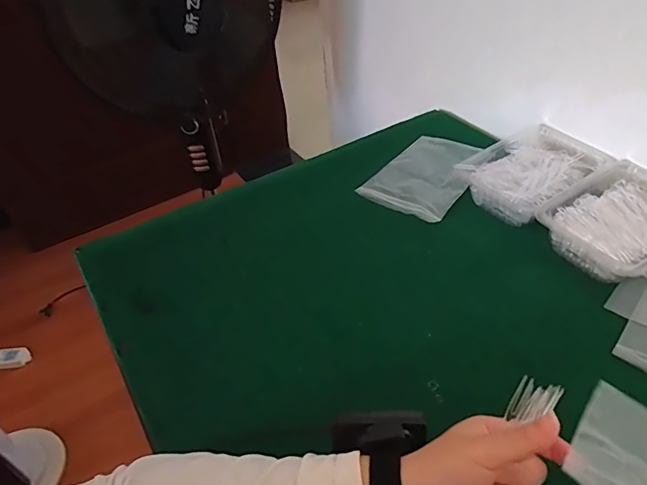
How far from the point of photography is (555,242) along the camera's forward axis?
54.1cm

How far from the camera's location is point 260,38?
926mm

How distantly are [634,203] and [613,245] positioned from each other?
7.7 centimetres

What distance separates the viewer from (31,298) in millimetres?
1597

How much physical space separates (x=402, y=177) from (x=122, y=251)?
37.8 cm

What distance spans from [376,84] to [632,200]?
615mm

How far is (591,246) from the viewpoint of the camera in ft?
1.617

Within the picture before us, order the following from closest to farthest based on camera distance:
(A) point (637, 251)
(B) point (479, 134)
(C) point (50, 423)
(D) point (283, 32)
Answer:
(A) point (637, 251) < (B) point (479, 134) < (C) point (50, 423) < (D) point (283, 32)

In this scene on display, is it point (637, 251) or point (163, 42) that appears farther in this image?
point (163, 42)

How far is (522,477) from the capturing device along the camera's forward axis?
1.011ft

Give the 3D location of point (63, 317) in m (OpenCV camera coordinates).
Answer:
(-0.773, 0.225, 1.502)

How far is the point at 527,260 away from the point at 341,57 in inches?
27.10

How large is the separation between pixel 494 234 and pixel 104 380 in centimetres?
117.8

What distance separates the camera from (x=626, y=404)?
1.138ft

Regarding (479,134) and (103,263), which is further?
(479,134)

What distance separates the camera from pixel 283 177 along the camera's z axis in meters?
0.685

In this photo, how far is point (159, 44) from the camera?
0.811 meters

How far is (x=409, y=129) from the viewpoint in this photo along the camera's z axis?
780 millimetres

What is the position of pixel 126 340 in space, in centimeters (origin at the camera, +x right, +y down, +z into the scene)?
(-20.1, 10.1, 50.9)

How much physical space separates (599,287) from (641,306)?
0.044 metres

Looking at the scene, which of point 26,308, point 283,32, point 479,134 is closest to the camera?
point 479,134

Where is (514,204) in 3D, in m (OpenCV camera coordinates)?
(0.229, -0.045, 0.550)

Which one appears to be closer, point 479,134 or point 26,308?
point 479,134
